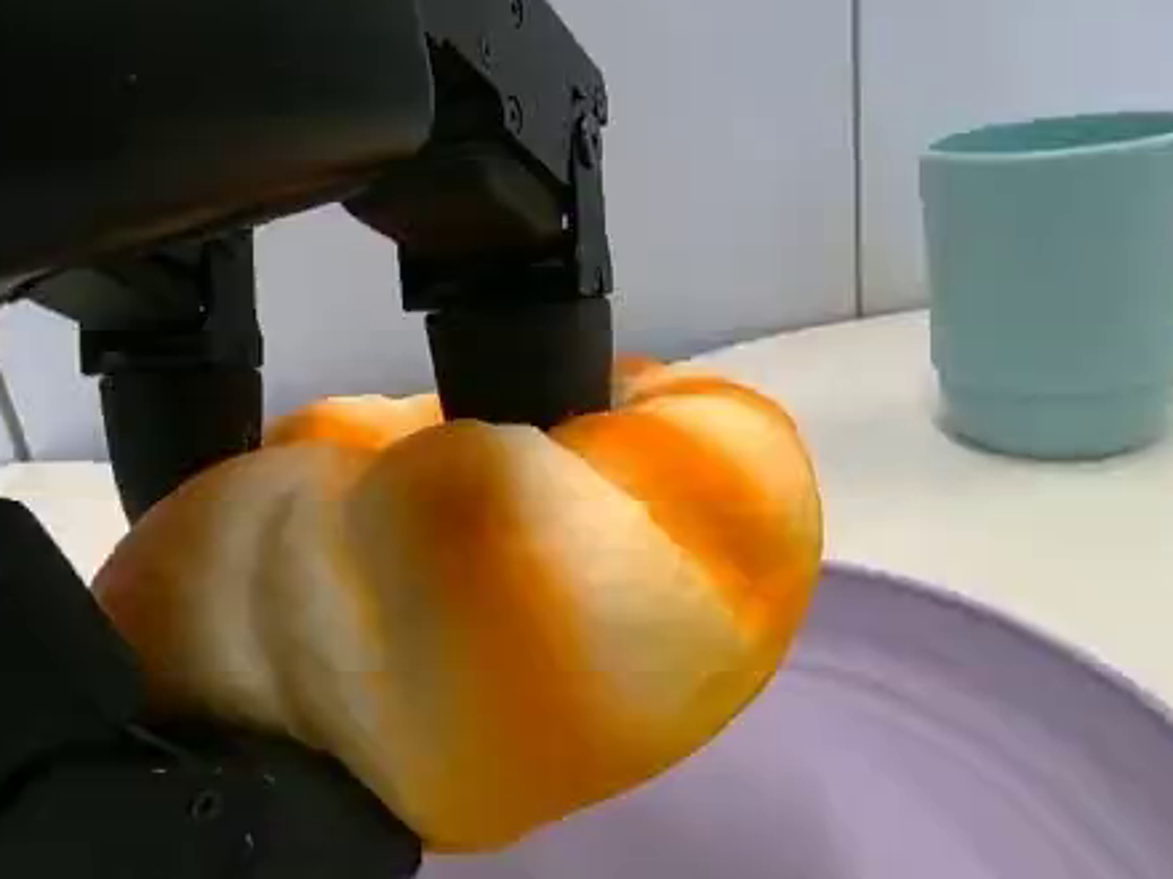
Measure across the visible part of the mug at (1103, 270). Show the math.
Actual span ≈ 10.0 cm
Opposite edges: (1103, 113), (1103, 456)
Apparent span = 456 - 113 = 343 px
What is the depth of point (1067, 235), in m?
0.27
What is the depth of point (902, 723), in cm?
20.0
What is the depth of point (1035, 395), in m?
0.30
